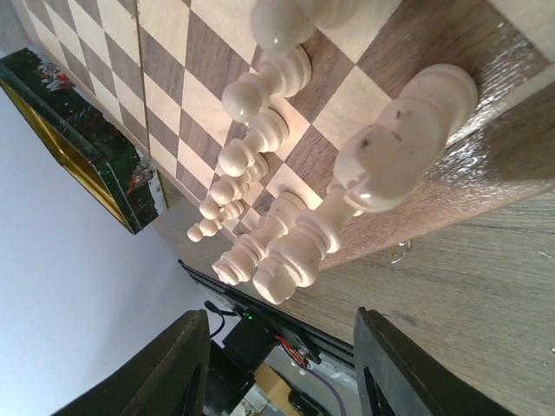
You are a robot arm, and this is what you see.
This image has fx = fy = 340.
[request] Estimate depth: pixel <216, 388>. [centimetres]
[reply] Roughly 41.2 centimetres.
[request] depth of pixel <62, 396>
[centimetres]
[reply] Roughly 62.0 centimetres.
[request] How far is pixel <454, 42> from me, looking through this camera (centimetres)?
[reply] Roughly 7.1 centimetres.
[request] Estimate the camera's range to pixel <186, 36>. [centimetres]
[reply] Roughly 13.1 centimetres.
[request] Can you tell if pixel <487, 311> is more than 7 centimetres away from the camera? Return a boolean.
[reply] True
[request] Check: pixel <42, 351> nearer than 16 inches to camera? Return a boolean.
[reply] False
